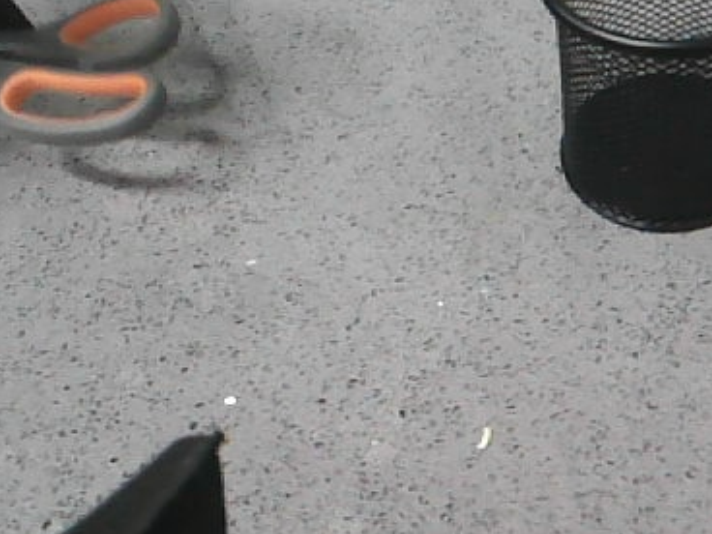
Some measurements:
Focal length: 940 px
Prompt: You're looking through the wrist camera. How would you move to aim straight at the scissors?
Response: 17.3 cm to the left and 0.3 cm up, then it's aligned.

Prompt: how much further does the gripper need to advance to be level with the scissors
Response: It's 29.1 cm.

